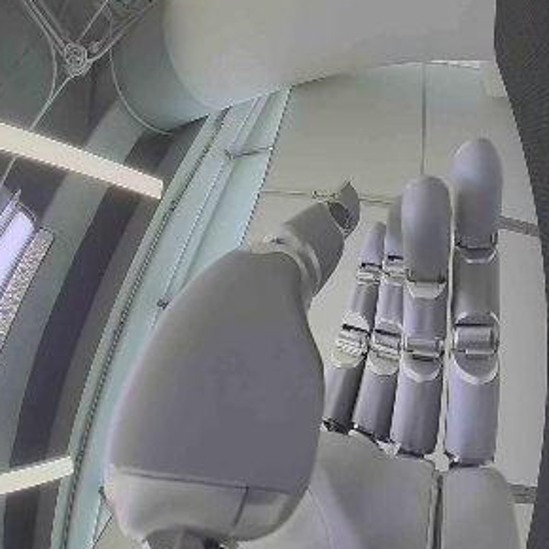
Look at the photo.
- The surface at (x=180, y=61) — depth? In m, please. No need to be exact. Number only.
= 1.4
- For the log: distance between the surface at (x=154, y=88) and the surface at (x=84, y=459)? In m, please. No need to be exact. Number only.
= 2.2
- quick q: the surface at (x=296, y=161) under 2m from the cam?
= yes
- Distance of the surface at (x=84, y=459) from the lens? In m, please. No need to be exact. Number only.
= 1.4
